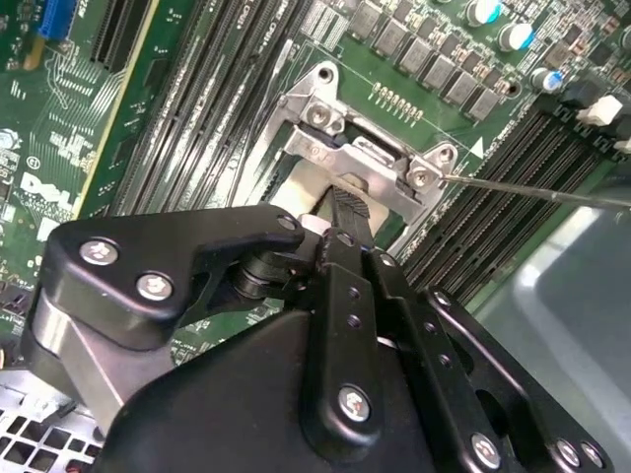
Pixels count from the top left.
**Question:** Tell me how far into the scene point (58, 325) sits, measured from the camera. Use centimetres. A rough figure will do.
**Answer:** 7 cm

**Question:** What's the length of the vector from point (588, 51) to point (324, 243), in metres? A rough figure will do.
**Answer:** 0.12 m

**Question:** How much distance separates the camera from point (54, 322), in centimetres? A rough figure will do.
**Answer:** 7 cm

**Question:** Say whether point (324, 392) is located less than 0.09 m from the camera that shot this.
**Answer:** yes

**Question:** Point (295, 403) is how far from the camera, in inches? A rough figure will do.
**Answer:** 3 in

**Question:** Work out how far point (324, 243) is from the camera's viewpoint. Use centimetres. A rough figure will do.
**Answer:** 12 cm

